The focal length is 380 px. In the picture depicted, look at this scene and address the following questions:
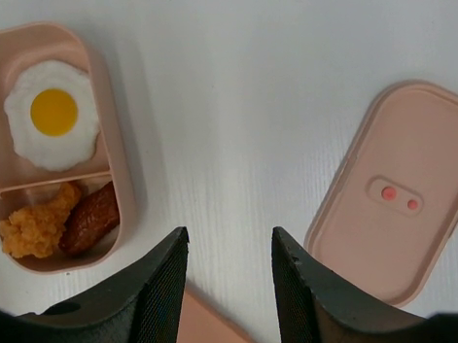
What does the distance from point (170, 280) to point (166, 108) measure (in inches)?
9.25

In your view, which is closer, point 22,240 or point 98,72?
point 22,240

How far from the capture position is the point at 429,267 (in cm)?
30.1

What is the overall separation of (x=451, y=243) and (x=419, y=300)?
5.5 cm

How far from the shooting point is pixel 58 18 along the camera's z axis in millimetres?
327

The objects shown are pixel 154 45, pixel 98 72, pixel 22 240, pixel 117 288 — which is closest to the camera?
pixel 117 288

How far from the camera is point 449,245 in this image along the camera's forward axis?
0.306 m

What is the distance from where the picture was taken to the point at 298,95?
312mm

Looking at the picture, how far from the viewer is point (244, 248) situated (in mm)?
321

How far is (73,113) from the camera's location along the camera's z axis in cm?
32.1

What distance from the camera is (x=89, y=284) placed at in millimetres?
333

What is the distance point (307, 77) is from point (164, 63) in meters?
0.119

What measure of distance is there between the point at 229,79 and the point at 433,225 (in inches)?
8.08

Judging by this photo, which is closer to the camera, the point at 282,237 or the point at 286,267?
the point at 286,267

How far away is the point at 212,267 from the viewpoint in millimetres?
324

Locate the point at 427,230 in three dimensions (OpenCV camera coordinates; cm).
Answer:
(16.1, 4.8, 30.4)

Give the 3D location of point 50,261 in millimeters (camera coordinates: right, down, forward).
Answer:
(-144, 73, 308)
